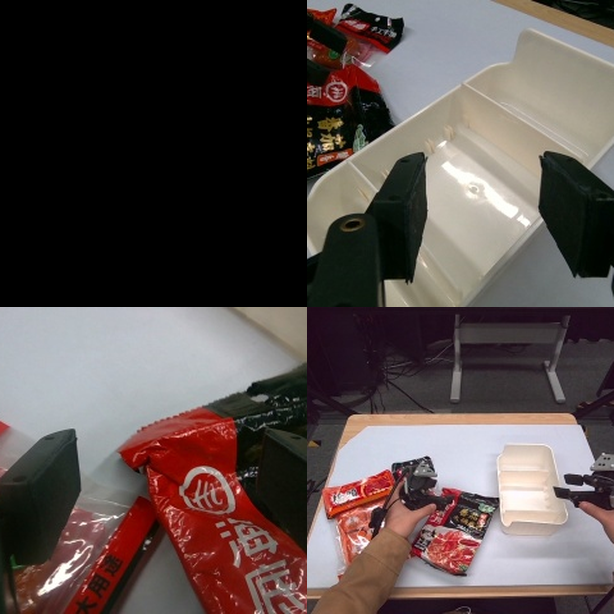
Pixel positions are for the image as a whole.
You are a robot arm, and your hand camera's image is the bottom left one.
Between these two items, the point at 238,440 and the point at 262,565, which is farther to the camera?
the point at 238,440

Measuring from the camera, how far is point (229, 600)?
94 millimetres

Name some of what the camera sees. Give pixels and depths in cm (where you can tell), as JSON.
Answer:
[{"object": "red sauce packet", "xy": [214, 518], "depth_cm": 10.9}, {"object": "clear packet", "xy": [66, 550]}]

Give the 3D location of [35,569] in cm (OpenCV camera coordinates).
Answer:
(-4.4, 4.0, 10.2)

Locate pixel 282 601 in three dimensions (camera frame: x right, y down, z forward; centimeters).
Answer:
(4.4, 4.8, 9.5)

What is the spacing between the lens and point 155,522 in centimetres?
12.5

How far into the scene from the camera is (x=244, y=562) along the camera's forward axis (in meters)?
0.099

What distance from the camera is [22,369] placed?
16.4 cm

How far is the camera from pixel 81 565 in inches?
4.25

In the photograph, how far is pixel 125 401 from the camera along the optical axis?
0.162 m

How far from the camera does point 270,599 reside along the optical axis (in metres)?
0.095

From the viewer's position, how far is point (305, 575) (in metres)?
0.099

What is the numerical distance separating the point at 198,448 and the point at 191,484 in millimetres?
16

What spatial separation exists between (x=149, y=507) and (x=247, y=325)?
162 mm

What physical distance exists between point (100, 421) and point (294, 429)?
102 mm

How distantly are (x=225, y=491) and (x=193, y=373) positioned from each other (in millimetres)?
91

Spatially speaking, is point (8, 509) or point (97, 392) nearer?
point (8, 509)

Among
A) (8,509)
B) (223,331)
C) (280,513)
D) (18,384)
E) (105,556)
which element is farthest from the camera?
(223,331)
